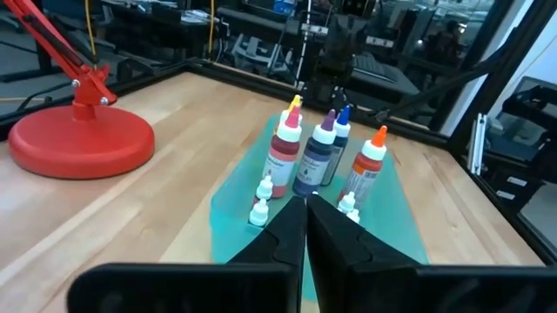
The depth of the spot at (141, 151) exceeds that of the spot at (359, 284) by 293 millimeters.
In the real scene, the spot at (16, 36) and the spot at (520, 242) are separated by 4745 millimeters, point to point.
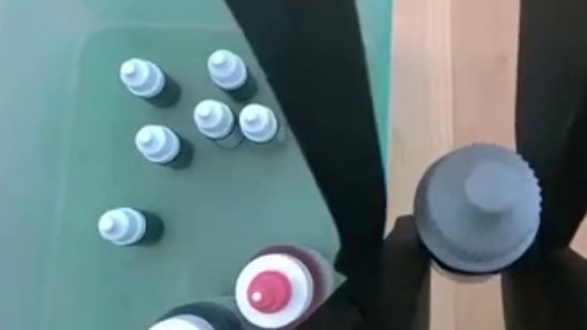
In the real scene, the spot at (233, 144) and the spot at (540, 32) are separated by 255 millimeters, point to point.
